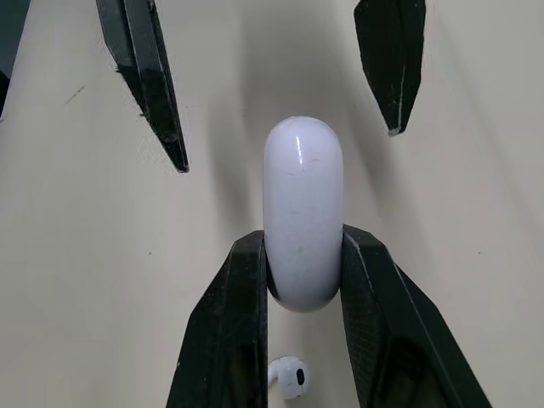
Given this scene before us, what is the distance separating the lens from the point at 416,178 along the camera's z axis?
0.175 m

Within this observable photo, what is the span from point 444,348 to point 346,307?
25 mm

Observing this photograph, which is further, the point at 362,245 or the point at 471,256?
the point at 471,256

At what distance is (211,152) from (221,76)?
0.049 metres

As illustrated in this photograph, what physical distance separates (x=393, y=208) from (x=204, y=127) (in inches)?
4.25

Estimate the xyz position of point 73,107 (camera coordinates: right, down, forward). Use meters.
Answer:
(-0.110, -0.054, 0.181)

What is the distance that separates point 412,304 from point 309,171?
3.5 centimetres

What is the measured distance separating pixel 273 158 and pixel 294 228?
0.018m

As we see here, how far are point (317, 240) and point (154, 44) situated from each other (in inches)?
2.72

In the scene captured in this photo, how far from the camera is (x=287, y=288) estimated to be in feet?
0.263

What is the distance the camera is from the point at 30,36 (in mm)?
194

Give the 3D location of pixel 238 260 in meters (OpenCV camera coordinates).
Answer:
(-0.008, 0.012, 0.073)

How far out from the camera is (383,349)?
61 millimetres

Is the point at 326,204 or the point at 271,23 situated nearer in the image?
the point at 326,204

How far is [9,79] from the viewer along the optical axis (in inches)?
7.33

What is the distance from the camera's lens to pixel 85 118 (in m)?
0.179

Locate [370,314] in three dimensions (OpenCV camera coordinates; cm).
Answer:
(1.9, 2.2, 6.6)

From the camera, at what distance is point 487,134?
18.4cm

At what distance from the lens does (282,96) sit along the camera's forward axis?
18.9 cm

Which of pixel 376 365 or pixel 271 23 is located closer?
pixel 376 365

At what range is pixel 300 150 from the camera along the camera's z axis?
7.8 cm
